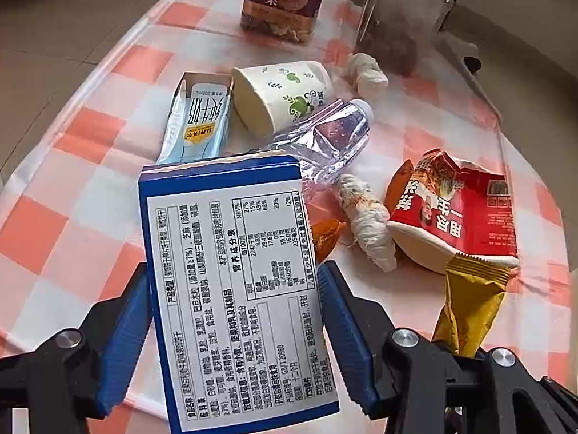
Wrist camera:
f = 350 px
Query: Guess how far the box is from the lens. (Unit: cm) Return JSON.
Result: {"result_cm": 10.9}
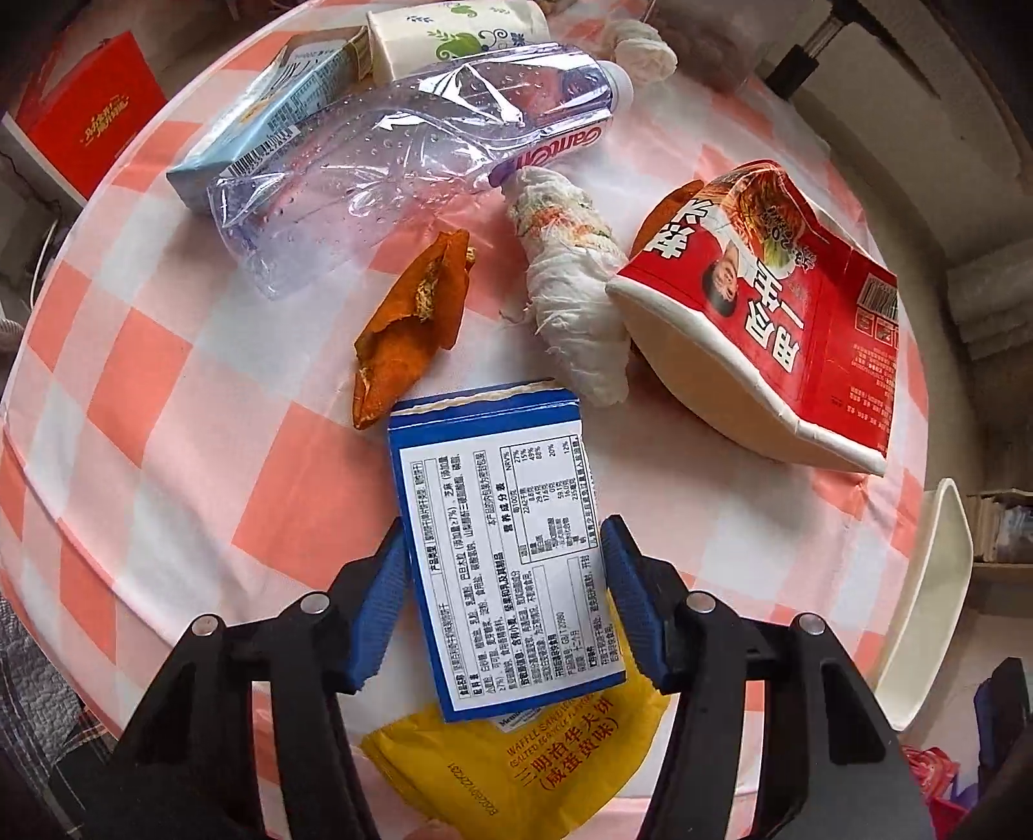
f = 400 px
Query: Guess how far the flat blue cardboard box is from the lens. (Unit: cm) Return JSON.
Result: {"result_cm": 10.9}
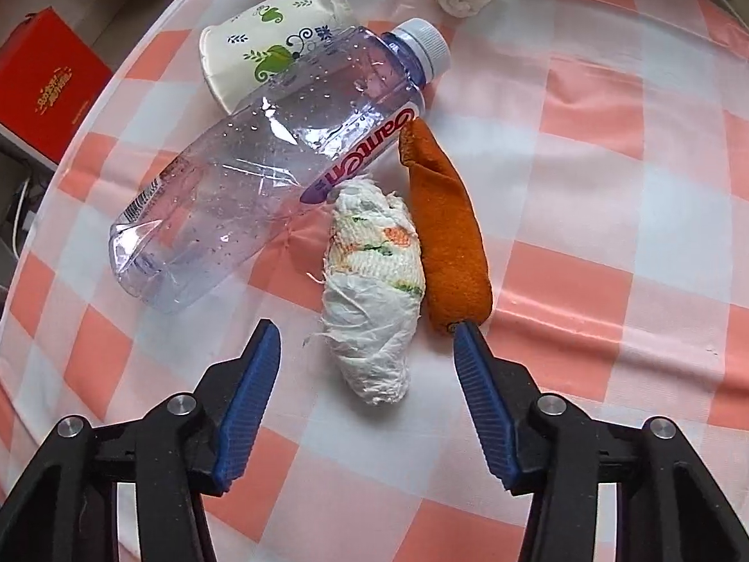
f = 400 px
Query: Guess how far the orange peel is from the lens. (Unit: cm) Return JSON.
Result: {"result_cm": 14.9}
